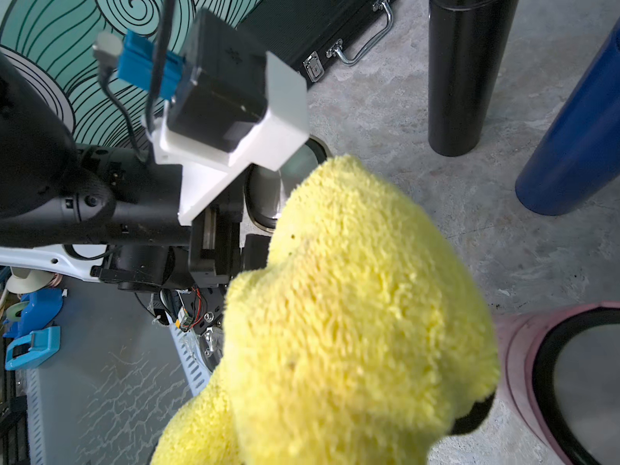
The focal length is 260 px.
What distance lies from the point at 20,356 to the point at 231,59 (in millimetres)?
793

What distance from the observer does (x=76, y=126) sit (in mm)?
505

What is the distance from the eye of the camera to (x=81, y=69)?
456mm

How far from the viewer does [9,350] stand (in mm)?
554

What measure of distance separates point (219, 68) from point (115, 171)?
0.105 meters

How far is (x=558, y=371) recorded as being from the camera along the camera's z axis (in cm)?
9.7

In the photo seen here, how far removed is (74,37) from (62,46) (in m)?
0.024

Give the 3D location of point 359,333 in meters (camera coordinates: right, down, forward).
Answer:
(0.009, 0.018, 0.049)

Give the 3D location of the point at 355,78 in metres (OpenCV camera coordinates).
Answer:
(0.080, -0.251, 0.454)

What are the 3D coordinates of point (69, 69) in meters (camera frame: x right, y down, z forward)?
(-0.411, -0.261, 0.448)

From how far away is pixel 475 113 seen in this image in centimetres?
28.2

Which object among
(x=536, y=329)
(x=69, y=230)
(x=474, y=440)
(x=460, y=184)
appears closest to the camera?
(x=536, y=329)

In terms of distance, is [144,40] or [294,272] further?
[144,40]

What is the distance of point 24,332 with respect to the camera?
567 mm

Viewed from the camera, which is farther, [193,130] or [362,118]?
[362,118]

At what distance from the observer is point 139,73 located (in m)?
0.085

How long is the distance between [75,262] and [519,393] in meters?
0.412

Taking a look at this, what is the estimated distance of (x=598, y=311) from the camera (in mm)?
99

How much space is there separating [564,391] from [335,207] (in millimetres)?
111

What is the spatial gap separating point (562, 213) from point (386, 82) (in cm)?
29.7

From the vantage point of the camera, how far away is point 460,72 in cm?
23.5

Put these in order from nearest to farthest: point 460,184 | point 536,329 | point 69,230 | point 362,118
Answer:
point 536,329
point 69,230
point 460,184
point 362,118
